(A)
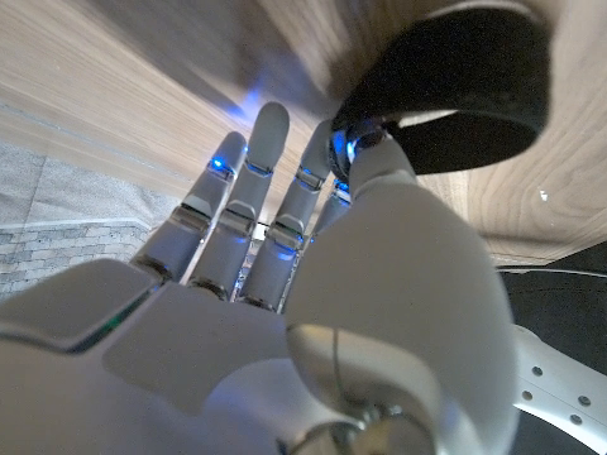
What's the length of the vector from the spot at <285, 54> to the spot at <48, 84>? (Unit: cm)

17.5 cm

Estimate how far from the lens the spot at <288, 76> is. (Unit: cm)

12.0 cm

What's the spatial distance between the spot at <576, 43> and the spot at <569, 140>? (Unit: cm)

5.8 cm

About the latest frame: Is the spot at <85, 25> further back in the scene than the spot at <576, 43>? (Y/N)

Y

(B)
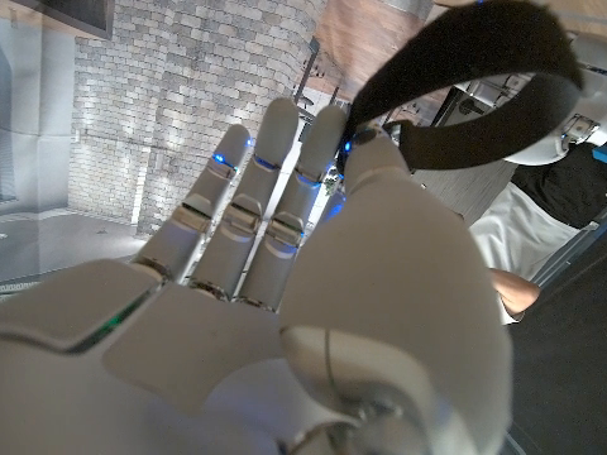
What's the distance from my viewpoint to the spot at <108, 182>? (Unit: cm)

59.3 cm

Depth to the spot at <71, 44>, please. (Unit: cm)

43.9 cm

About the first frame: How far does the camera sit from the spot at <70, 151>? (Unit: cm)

38.7 cm

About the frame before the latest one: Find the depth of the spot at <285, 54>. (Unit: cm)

10.7 cm

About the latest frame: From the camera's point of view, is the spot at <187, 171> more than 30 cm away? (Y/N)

Y

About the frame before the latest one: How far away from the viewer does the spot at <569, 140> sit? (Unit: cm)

12.0 cm

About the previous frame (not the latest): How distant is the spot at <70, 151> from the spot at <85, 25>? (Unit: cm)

35.7 cm

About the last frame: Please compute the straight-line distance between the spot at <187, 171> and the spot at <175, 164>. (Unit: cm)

3.1 cm

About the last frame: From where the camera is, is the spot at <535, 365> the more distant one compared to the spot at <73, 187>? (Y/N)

Y

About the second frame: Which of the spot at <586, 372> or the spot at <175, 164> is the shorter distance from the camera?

the spot at <175, 164>

